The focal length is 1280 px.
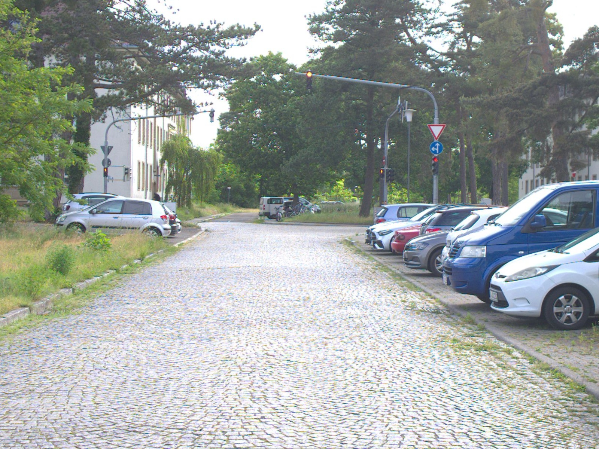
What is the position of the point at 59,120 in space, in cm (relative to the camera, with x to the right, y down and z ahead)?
(-750, -324, 3996)

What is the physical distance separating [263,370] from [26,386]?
214 centimetres

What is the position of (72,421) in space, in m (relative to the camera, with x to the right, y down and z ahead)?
(-1.58, 1.37, 8.93)

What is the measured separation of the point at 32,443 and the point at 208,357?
14.5ft

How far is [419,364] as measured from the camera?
1260 centimetres

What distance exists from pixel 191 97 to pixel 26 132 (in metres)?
25.6

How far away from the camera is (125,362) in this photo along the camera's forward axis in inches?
482

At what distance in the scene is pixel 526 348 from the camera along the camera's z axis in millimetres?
14672

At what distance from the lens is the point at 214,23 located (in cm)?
6205

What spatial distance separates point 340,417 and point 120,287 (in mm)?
14581

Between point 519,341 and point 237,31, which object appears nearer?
point 519,341

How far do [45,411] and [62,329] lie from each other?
261 inches

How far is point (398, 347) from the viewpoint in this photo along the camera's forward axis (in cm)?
1424

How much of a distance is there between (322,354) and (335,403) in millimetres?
3308

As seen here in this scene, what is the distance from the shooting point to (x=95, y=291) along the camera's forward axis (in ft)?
73.3

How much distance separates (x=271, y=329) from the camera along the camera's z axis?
15.7 m

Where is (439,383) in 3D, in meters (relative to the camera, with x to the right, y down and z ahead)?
(1.23, 1.39, 11.27)

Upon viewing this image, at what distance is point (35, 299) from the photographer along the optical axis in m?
18.2

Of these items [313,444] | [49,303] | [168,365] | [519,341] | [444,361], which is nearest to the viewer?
[313,444]

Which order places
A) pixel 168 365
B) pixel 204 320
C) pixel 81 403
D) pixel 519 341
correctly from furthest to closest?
1. pixel 204 320
2. pixel 519 341
3. pixel 168 365
4. pixel 81 403

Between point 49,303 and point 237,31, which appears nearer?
point 49,303

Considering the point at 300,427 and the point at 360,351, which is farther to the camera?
the point at 360,351

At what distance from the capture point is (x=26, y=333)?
50.9 ft
